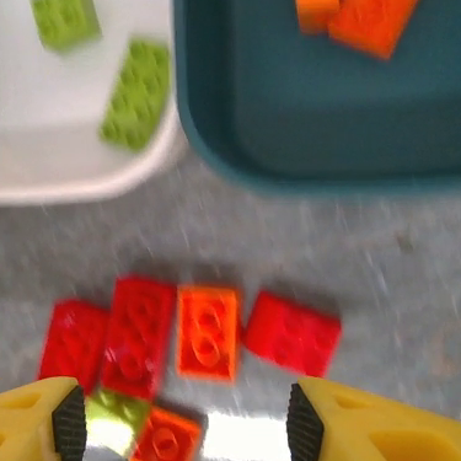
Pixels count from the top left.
Suppose the light green brick at x=137, y=105 leans over sideways onto the red block at x=287, y=333. Which side of the light green brick at x=137, y=105 should be propped, left or right, camera's view? -> right
Counting pixel rows from the top of the image, which of the red block at x=287, y=333 or the light green brick at x=137, y=105 has the lower row index? -> the light green brick
If the frame were rotated by two half-turns, where would the light green brick at x=137, y=105 sit relative to the red block at x=287, y=333, right or left? -> left
